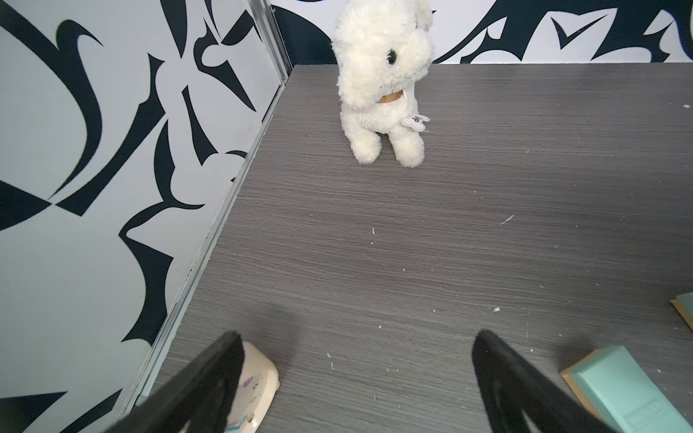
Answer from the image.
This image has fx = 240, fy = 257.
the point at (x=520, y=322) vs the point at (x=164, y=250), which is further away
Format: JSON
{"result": "point at (x=164, y=250)"}

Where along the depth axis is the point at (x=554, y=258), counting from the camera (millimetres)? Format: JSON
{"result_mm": 305}

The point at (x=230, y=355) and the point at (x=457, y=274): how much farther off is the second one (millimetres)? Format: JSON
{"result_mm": 223}

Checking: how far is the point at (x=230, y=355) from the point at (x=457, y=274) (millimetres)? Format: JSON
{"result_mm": 287}

